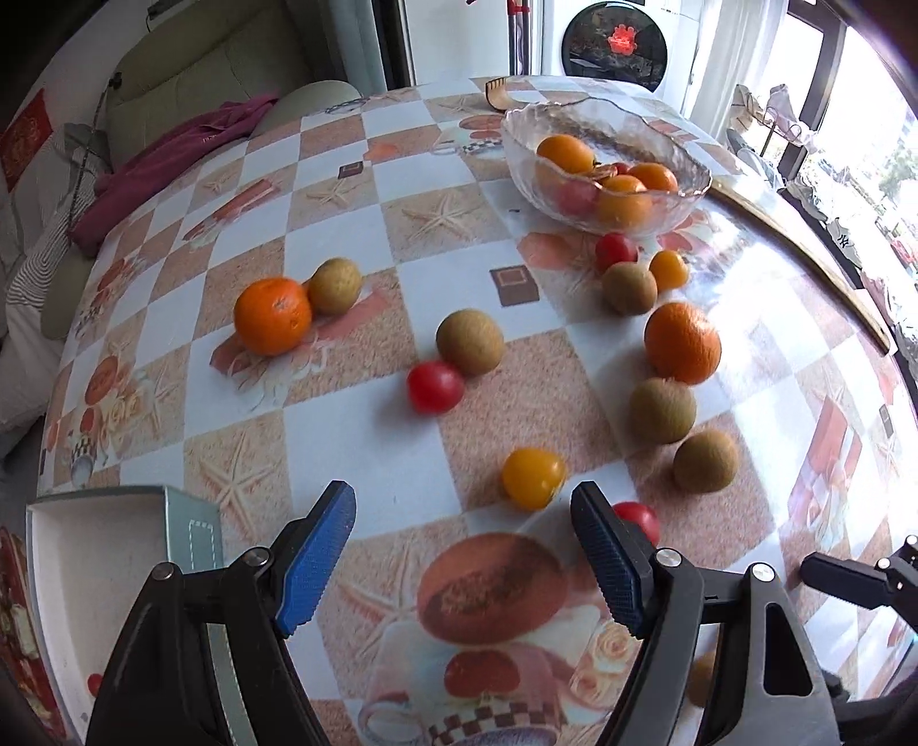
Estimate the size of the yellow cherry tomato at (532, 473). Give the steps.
Real span ~ 2.0 cm
Opposite edges: (514, 502), (548, 451)
Span in the image = sqrt((548 - 514)**2 + (502 - 451)**2) = 61 px
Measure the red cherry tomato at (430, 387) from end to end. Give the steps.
Real span ~ 2.0 cm
Opposite edges: (408, 390), (464, 384)
Span in the image = sqrt((464 - 408)**2 + (390 - 384)**2) = 56 px
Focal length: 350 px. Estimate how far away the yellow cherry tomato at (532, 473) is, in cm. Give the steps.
Depth = focal length * real span / span in the image = 350 * 2.0 / 61 = 11.5 cm
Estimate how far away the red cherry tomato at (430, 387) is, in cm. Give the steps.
Depth = focal length * real span / span in the image = 350 * 2.0 / 56 = 12.5 cm
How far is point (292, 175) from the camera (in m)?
0.235
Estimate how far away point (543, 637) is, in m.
0.101
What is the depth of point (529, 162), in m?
0.149
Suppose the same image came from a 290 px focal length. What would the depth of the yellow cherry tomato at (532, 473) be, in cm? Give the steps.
Depth = focal length * real span / span in the image = 290 * 2.0 / 61 = 9.5 cm
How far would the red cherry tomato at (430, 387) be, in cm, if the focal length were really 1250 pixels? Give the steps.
Depth = focal length * real span / span in the image = 1250 * 2.0 / 56 = 44.6 cm
